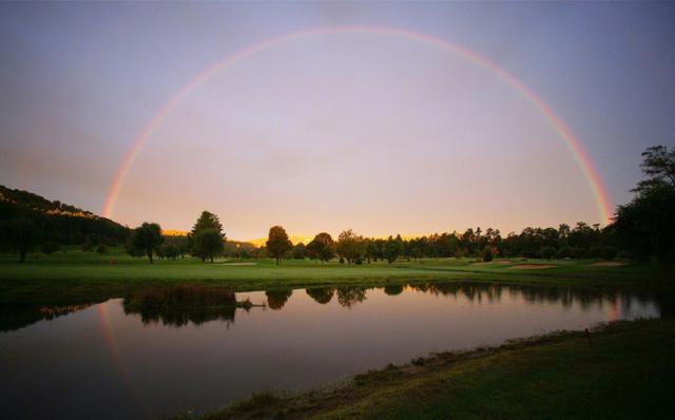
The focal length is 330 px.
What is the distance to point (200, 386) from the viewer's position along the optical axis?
46.0 ft

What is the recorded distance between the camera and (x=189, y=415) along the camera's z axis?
37.0ft

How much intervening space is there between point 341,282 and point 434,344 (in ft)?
111

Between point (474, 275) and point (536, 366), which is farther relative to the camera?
point (474, 275)

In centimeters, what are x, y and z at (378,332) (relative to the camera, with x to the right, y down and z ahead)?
(290, 878, 2377)

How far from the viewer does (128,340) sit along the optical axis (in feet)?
69.5

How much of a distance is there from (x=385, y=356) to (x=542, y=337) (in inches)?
409

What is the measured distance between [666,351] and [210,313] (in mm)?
30037

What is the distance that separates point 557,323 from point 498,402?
2007cm

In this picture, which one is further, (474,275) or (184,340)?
(474,275)

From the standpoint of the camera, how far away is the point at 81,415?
11.5 metres

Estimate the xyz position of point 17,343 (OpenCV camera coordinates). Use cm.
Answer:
(-1899, 791, 1972)

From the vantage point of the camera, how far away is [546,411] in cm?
914

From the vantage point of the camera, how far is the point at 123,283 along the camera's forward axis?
41.1 metres

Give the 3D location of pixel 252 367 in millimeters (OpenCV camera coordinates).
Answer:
(-4162, 7730, 16297)

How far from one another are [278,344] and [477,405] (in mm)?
13462

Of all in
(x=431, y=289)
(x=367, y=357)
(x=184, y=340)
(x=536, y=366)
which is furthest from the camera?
(x=431, y=289)

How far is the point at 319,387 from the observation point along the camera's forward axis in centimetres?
1362

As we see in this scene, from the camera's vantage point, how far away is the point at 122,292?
38.2 metres

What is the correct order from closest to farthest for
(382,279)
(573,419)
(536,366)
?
1. (573,419)
2. (536,366)
3. (382,279)

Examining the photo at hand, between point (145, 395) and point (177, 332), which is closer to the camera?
point (145, 395)

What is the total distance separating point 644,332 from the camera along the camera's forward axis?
18.3 meters

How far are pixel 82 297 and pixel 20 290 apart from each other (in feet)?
20.1
